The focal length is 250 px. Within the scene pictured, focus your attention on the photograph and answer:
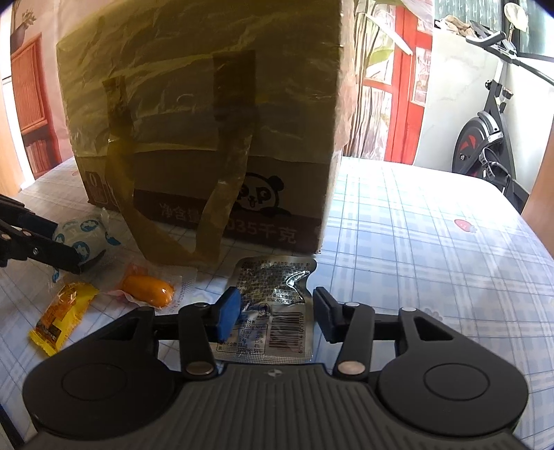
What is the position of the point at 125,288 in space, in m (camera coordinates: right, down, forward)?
(-0.108, 0.042, 0.161)

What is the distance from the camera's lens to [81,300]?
148mm

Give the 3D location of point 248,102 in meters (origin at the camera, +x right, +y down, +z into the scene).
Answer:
(-0.016, -0.077, 0.143)

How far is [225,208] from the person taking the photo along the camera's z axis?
6.59 inches

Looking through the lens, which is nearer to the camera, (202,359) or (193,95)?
(202,359)

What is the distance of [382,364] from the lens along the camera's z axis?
12.3 cm

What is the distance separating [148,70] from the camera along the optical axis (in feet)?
0.47

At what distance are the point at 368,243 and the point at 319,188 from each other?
0.08 meters

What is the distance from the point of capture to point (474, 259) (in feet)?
0.63

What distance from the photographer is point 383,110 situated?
517 mm

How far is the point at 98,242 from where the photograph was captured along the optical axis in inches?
6.73

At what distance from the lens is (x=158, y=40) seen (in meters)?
0.13

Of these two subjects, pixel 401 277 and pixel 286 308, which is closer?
pixel 286 308

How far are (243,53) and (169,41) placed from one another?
2.17 inches

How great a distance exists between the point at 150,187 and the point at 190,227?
0.172 feet

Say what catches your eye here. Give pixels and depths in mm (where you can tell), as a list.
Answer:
- silver foil packet (273, 305): 150 mm
- exercise bike (491, 131)
- checked tablecloth (432, 249): 206 mm
- yellow candy packet (60, 315): 131 mm

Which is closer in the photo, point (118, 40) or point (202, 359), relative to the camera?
point (202, 359)

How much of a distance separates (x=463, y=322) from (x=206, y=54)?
250 millimetres
